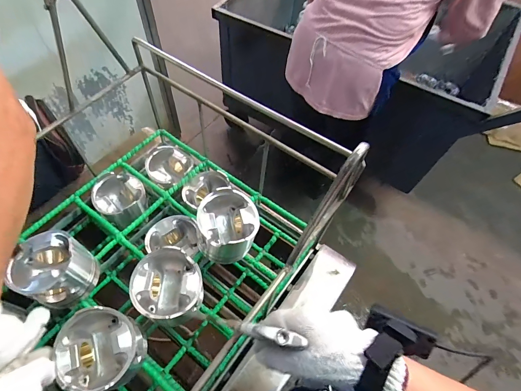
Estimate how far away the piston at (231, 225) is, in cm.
56.2
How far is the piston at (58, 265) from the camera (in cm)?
50.9
